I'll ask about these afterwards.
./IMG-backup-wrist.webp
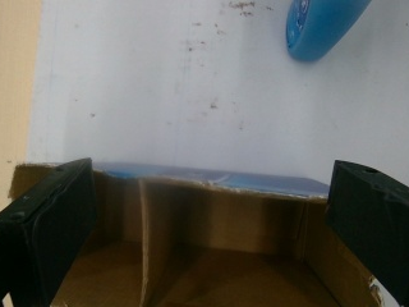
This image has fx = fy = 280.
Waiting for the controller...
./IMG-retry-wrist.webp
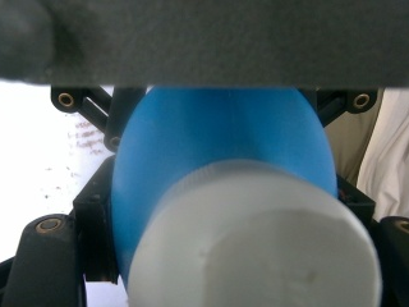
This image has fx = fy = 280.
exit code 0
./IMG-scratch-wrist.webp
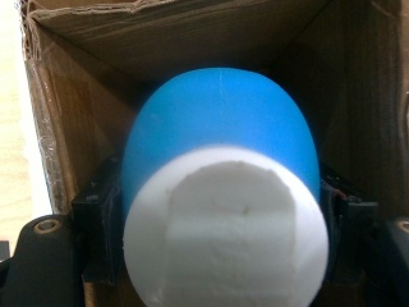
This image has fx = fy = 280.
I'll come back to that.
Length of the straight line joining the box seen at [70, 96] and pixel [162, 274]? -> About 63 mm apart.
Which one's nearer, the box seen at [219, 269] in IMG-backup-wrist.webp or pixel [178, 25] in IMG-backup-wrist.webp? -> Closer: the box seen at [219, 269] in IMG-backup-wrist.webp
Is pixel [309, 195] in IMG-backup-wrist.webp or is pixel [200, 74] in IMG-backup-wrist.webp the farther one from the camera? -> It would be pixel [200, 74] in IMG-backup-wrist.webp.
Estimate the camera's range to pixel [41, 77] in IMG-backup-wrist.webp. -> That's 355 mm.
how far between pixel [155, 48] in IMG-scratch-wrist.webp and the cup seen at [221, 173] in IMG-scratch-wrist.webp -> That's roughly 56 mm.
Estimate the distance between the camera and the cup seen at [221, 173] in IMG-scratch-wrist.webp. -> Roughly 60 mm from the viewpoint.
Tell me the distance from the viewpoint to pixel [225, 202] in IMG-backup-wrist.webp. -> I'd say 337 mm.
